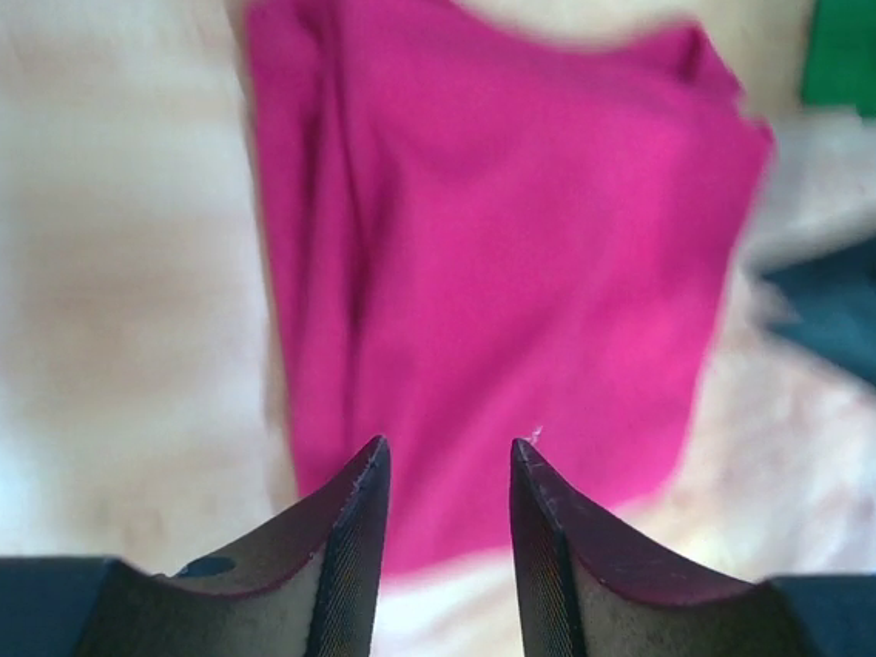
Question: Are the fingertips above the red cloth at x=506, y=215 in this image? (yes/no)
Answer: no

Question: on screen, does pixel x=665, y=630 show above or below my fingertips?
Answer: below

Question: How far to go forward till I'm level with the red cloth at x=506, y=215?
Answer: 10 cm

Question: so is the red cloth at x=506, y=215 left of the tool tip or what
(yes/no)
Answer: no

